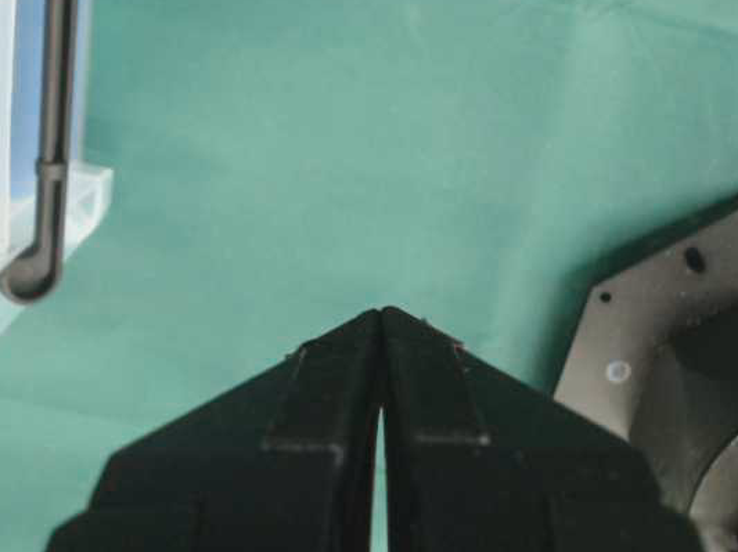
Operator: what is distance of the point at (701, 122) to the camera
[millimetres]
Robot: 375 mm
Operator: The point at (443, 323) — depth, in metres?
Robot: 0.412 m
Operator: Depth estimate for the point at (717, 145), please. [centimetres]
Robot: 37.8 cm
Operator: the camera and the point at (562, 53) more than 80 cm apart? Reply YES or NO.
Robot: NO
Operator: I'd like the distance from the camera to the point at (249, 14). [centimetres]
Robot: 36.8 cm
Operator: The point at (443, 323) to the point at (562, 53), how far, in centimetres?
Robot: 12.9 cm
